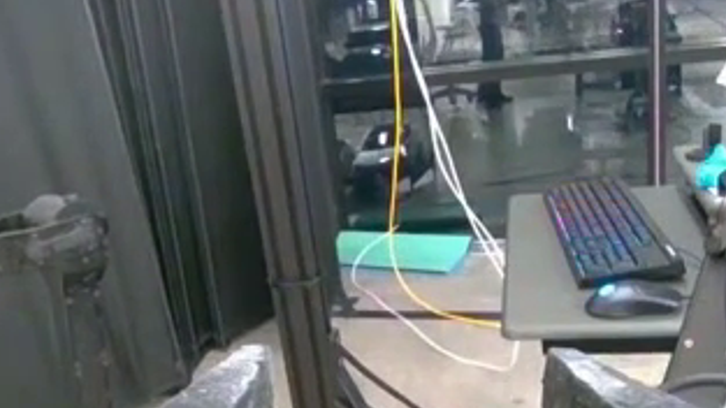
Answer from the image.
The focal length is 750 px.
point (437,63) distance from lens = 11.9 feet.
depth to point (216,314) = 9.6 feet.
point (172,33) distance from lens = 8.6 feet.
